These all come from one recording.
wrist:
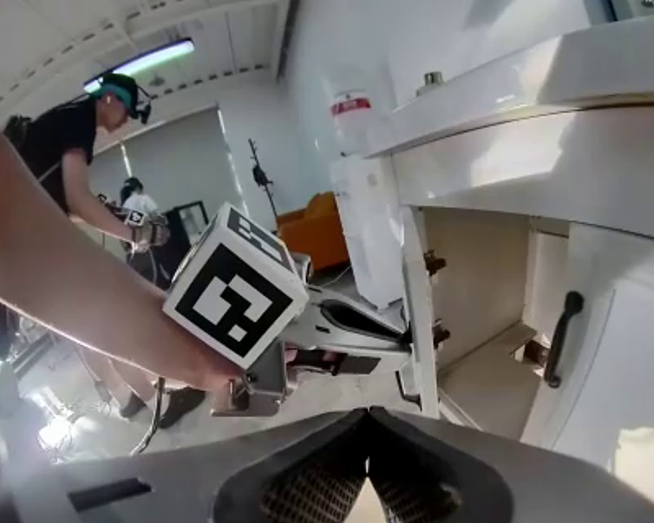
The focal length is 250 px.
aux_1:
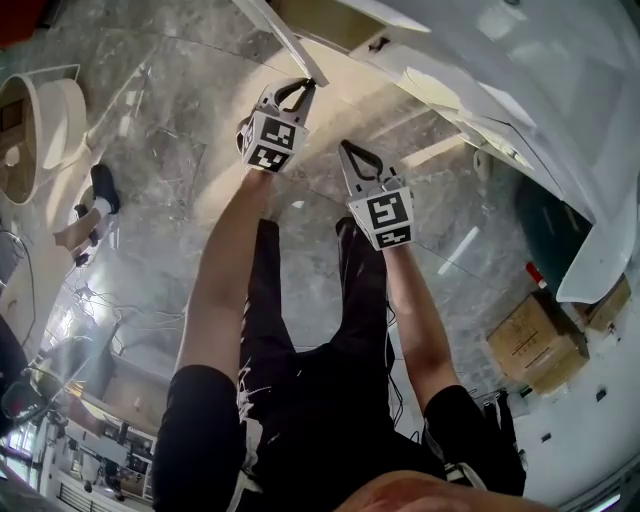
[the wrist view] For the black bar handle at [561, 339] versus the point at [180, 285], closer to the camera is the point at [180, 285].
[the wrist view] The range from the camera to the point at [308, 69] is 2.27 m.
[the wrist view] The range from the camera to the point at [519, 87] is 0.14 m.
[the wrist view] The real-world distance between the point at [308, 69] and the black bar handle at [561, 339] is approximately 2.97 m.
